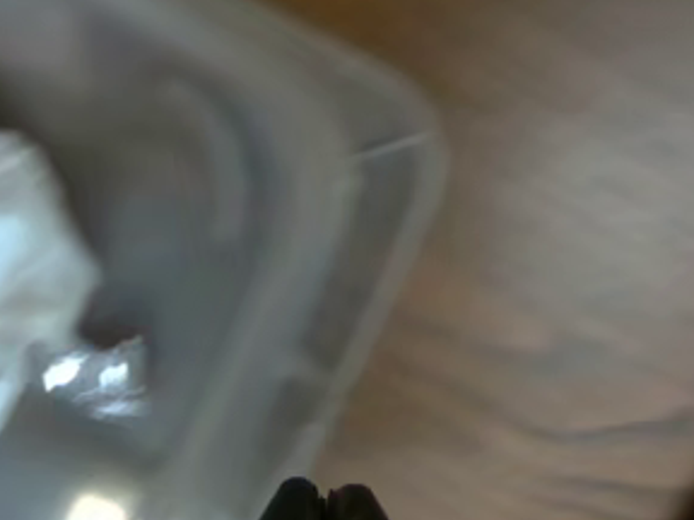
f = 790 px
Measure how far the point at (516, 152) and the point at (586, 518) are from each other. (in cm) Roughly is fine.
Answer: Approximately 9 centimetres.
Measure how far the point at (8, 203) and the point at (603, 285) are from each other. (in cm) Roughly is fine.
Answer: Approximately 13 centimetres.
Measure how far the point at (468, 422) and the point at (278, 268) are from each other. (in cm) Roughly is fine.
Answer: Approximately 6 centimetres.
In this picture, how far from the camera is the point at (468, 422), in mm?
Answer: Close to 192 millimetres.
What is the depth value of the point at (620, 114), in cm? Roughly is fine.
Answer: 18 centimetres from the camera.
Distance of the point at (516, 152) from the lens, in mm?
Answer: About 179 millimetres.
